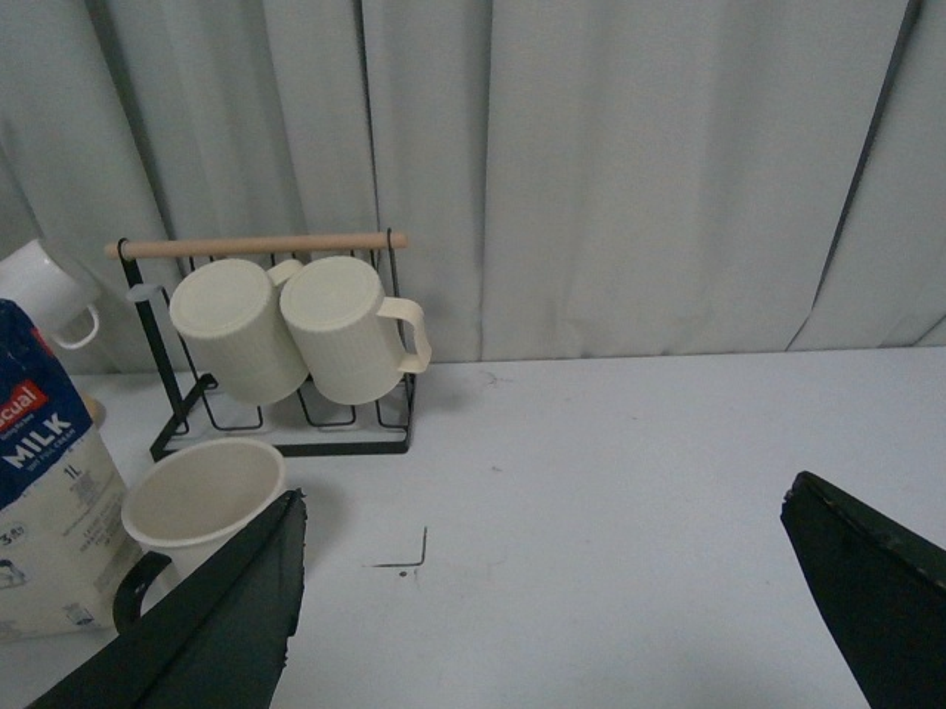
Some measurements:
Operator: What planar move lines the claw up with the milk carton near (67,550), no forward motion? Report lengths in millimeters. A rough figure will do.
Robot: left by 234 millimetres; down by 182 millimetres
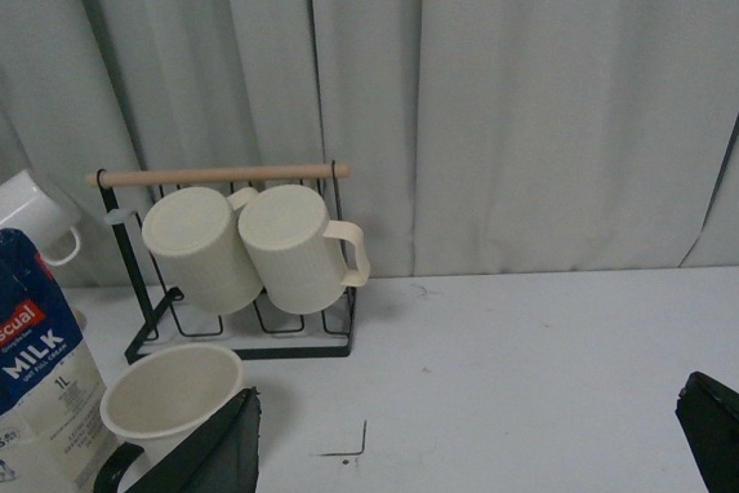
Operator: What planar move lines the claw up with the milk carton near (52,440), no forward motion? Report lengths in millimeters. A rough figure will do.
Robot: left by 234 millimetres; down by 182 millimetres
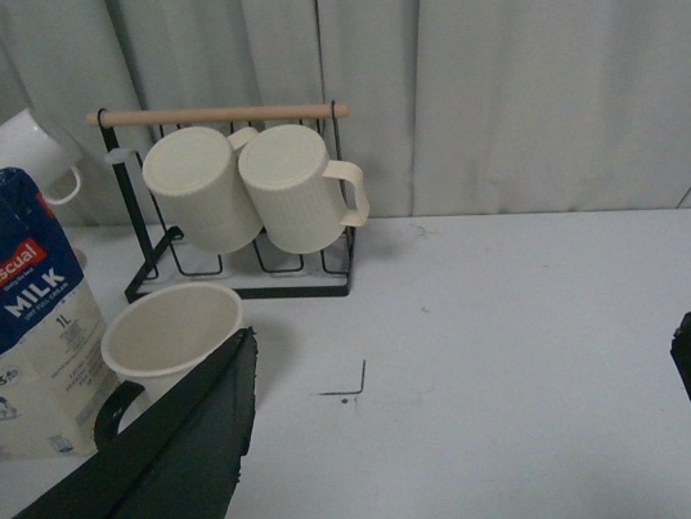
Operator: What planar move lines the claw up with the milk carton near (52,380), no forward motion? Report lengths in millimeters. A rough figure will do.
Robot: left by 231 millimetres; down by 181 millimetres
